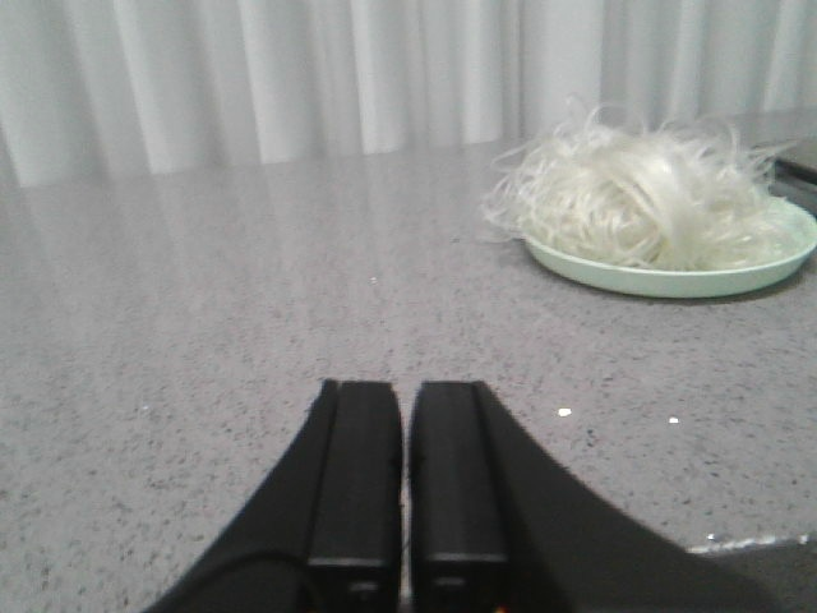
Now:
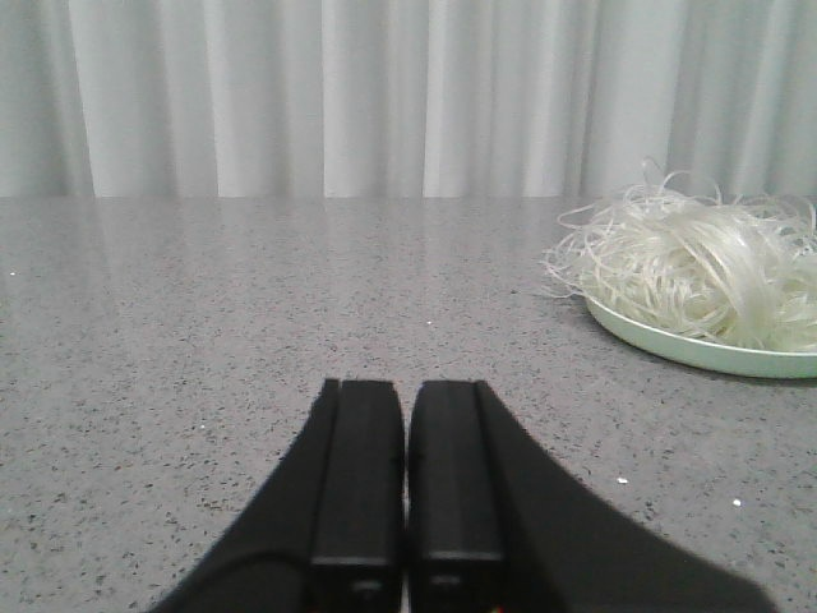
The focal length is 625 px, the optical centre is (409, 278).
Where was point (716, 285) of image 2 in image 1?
[645, 213]
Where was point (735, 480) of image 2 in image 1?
[672, 400]
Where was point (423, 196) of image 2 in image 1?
[363, 153]
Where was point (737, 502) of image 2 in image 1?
[673, 420]
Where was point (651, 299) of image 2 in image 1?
[586, 233]
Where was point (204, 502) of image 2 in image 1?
[151, 484]
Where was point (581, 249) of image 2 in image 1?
[516, 192]
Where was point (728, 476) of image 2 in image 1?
[665, 397]
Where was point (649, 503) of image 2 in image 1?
[590, 431]
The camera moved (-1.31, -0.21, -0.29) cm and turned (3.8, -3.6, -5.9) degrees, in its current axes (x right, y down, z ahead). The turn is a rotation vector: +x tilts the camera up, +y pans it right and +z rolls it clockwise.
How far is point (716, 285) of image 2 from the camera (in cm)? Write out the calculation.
Same point in image 1: (645, 213)
Lens distortion: small
With the camera's turn undone = (645, 213) rotated by (-3.8, 3.6, 5.9) degrees = (694, 281)
Disparity in x = 694 − 716 = -22 px
Pixels from centre = 694 − 409 = 285 px
Depth = (focal length × move right − pixels from centre × move ahead) / disparity = (625 × (-1.31) − 285 × (-0.29)) / (-22) = (-818.75 − (-82.65)) / (-22) = -736.1 / (-22) = 33.5 cm
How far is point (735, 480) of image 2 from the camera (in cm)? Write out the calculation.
Same point in image 1: (672, 400)
Lens distortion: small
With the camera's turn undone = (672, 400) rotated by (-3.8, 3.6, 5.9) degrees = (708, 478)
Disparity in x = 708 − 735 = -27 px
Pixels from centre = 708 − 409 = 299 px
Depth = (focal length × move right − pixels from centre × move ahead) / disparity = (625 × (-1.31) − 299 × (-0.29)) / (-27) = (-818.75 − (-86.71)) / (-27) = -732.04 / (-27) = 27.1 cm
